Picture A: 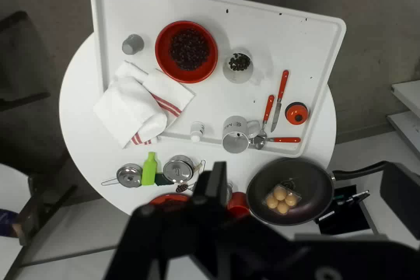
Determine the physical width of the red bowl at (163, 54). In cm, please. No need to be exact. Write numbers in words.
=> sixteen centimetres
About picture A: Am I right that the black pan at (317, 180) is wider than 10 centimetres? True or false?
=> true
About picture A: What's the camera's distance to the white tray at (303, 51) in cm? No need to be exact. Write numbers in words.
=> eighty centimetres
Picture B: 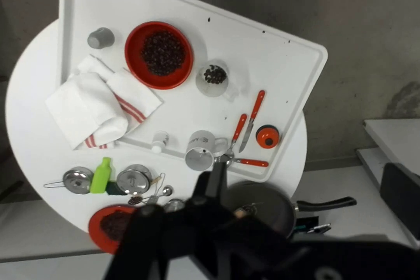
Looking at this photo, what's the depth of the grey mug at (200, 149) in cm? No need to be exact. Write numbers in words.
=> eighty-one centimetres
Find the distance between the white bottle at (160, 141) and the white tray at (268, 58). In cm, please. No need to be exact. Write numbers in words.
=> thirty-eight centimetres
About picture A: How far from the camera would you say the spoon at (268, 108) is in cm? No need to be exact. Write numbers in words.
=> eighty-eight centimetres
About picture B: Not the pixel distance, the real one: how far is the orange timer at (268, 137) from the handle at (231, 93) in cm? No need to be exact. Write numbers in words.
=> sixteen centimetres
